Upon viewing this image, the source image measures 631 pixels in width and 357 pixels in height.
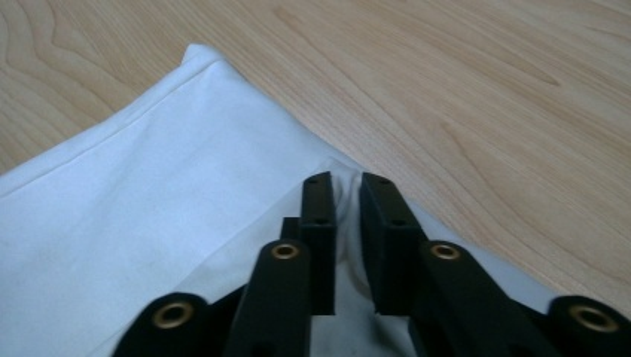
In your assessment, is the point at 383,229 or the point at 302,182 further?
the point at 302,182

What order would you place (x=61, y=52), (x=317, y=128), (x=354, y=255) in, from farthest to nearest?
(x=61, y=52), (x=317, y=128), (x=354, y=255)

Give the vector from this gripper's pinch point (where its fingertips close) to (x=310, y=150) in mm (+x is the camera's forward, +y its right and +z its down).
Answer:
(1, -10, -16)

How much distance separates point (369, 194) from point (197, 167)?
0.06 m

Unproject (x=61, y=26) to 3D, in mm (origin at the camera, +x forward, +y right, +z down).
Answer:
(189, -149, -90)

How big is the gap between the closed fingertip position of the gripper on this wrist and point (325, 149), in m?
0.02

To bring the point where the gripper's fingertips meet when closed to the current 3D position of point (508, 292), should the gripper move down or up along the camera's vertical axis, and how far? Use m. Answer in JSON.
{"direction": "down", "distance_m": 0.026}

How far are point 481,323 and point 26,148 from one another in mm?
194

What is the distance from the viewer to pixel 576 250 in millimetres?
119

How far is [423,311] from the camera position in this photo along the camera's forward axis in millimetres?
68

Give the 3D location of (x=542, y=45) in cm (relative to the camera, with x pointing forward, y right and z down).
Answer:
(16.6, 11.8, -6.9)

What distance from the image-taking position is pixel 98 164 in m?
0.12

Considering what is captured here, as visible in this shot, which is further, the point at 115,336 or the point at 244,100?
the point at 244,100

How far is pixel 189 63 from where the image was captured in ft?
0.48

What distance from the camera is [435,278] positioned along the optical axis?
61 millimetres

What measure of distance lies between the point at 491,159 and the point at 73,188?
0.16 metres

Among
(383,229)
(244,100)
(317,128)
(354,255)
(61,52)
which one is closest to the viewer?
(383,229)

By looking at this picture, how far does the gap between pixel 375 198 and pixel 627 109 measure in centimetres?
14.5

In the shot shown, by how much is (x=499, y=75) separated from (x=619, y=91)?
5.4 centimetres

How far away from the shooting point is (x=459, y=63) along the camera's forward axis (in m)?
0.16

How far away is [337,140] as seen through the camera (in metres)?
0.14

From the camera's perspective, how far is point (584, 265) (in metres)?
0.12

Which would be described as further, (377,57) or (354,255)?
(377,57)

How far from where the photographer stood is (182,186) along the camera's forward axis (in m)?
0.10

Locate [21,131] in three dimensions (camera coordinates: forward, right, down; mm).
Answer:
(155, -142, -22)

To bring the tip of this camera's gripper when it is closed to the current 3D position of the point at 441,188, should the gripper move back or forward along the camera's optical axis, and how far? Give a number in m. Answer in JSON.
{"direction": "forward", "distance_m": 0.020}

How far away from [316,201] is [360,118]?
77 mm
